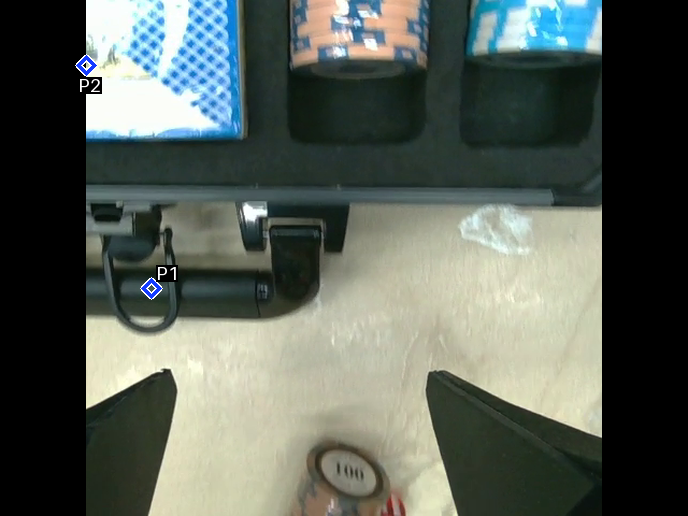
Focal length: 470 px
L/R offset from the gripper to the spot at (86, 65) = left 2.3 inches
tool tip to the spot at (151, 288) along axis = 1.9 inches
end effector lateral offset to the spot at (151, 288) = left 2.4 inches
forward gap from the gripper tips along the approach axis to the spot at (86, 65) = 2.0 inches
